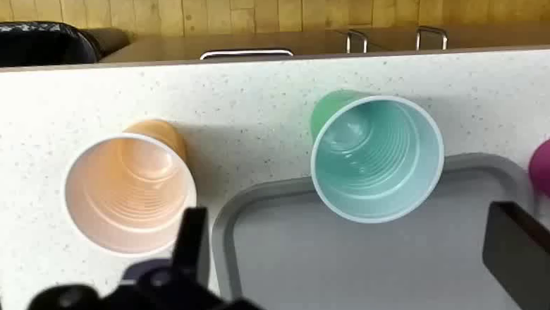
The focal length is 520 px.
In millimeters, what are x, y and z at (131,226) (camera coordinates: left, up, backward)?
(116, -58, -410)

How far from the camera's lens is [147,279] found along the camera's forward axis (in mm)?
113

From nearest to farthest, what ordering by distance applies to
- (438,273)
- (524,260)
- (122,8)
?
(524,260) → (438,273) → (122,8)

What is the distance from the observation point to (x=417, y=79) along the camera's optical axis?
18.39 inches

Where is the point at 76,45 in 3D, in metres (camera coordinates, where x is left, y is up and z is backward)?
(0.294, 0.162, -0.759)

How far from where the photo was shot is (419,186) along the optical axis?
385mm

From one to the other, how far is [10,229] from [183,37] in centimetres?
90.4

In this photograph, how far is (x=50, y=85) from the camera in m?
0.435

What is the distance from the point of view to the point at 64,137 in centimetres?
45.1

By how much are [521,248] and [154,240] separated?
0.305m

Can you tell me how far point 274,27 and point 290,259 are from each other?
3.013 feet

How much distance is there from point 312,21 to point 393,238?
919 millimetres

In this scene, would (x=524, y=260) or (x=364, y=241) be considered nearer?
(x=524, y=260)

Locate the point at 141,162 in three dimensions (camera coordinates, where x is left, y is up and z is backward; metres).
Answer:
(0.122, -0.007, -0.465)

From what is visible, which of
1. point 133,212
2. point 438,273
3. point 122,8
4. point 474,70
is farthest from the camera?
point 122,8

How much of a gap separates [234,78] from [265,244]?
0.527 feet

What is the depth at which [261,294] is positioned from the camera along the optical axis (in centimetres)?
50.9

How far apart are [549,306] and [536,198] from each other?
418 millimetres

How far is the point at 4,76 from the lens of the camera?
429 mm

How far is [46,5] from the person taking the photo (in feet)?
4.071

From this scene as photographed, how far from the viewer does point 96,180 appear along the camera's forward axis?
1.294 feet

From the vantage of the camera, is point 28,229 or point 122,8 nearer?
point 28,229

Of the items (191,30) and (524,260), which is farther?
(191,30)
